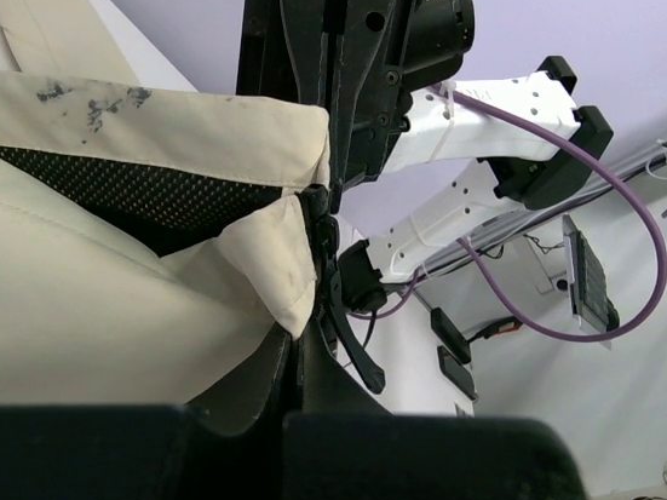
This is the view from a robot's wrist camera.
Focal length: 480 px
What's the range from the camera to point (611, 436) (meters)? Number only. 1.493
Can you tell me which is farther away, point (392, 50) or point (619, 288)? point (619, 288)
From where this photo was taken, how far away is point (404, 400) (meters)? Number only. 0.834
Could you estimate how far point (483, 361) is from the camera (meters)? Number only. 1.328
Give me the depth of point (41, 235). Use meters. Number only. 0.126
